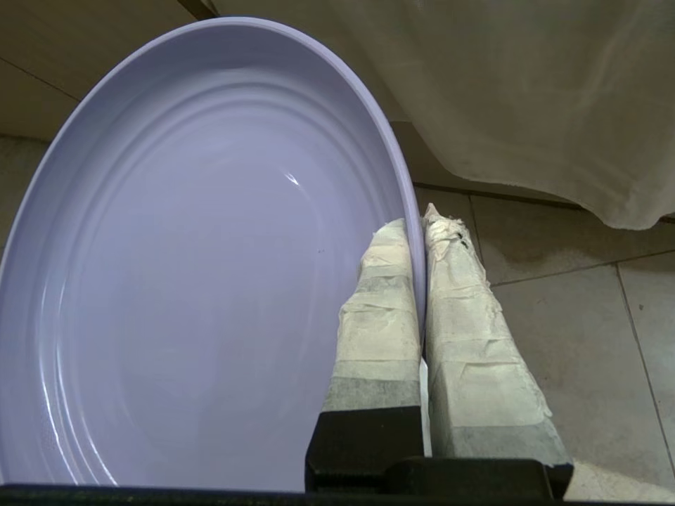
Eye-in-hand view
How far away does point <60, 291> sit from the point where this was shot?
21.4 centimetres
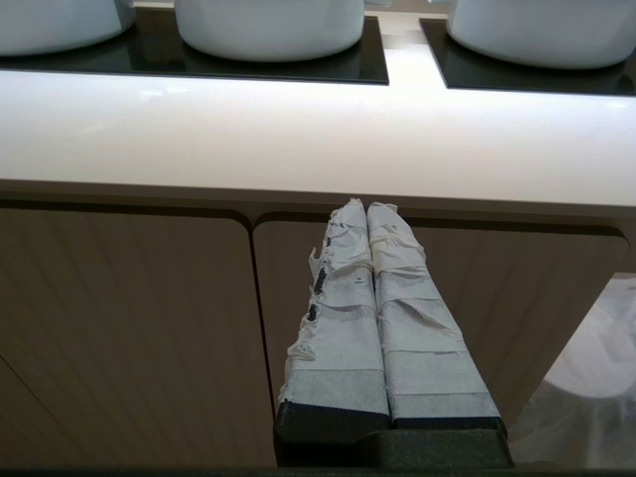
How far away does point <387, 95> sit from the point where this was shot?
60.6 centimetres
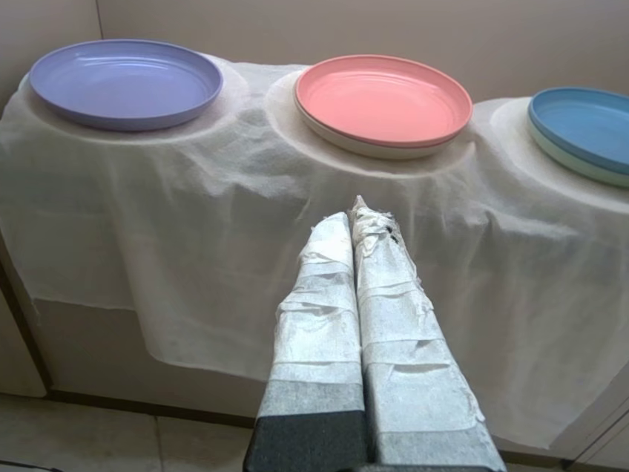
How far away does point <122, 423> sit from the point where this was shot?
74.5 centimetres
